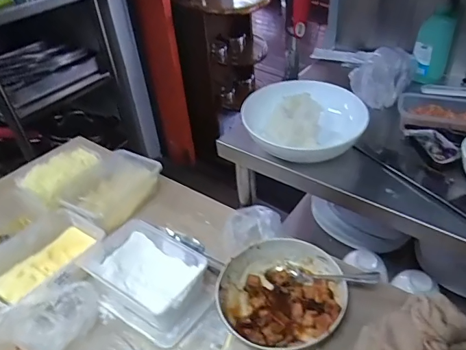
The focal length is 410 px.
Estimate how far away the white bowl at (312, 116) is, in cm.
71.7
